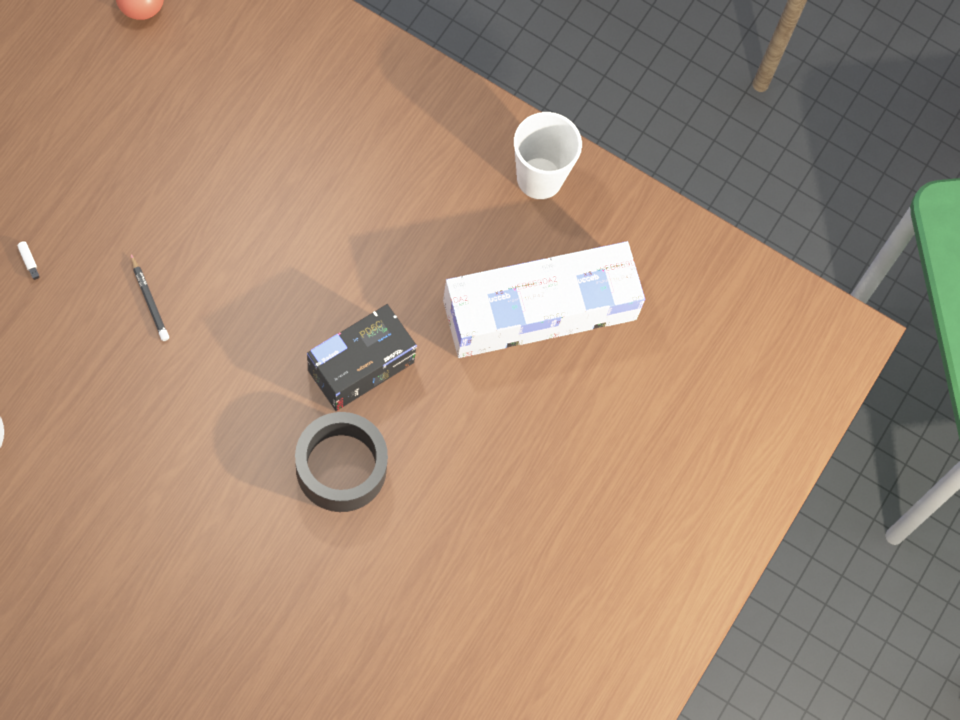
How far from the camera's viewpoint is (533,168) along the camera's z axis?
225.4cm

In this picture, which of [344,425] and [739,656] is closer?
[344,425]

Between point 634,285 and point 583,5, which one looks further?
point 583,5

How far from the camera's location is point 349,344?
7.233 feet

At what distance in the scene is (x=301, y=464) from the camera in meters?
2.171

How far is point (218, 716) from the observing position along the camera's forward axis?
6.967 ft

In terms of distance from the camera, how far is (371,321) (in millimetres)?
2215

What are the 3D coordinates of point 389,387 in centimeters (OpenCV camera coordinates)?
(-10.2, 3.1, 225.7)

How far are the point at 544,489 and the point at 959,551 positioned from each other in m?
1.183

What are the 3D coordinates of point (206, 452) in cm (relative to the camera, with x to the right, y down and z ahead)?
(-30.2, 10.2, 221.8)

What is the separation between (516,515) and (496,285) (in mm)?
256

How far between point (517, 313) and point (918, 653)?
1212 mm

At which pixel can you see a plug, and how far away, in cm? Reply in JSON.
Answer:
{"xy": [28, 260], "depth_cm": 226.6}

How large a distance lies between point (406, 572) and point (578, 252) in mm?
405

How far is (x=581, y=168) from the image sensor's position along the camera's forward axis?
2363 mm

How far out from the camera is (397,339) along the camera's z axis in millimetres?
2211

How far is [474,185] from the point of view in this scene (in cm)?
234.7

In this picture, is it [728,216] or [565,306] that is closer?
[565,306]
